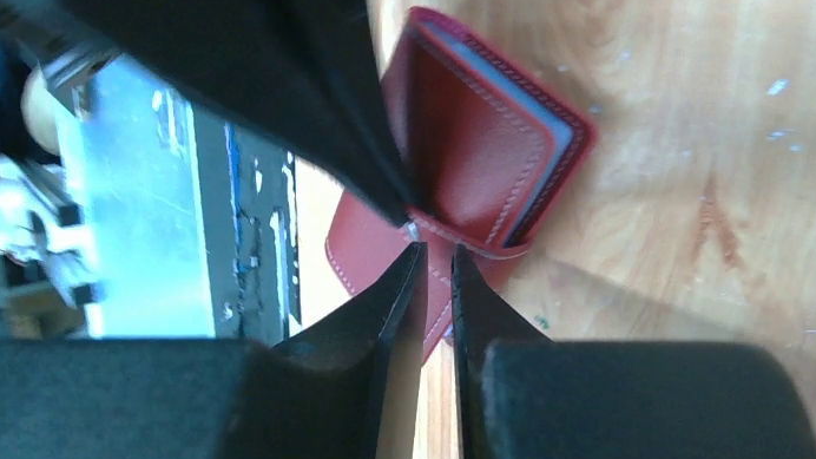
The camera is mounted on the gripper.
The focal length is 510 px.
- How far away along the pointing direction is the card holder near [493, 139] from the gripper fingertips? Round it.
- 2 centimetres
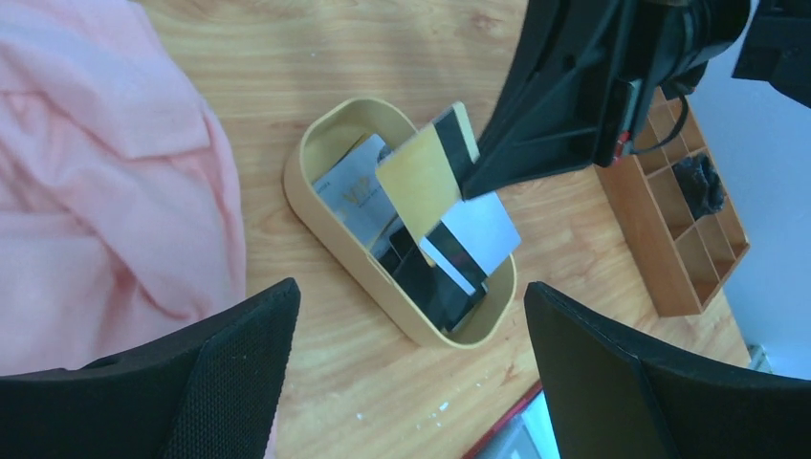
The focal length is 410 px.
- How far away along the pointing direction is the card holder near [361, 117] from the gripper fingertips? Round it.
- 18 centimetres
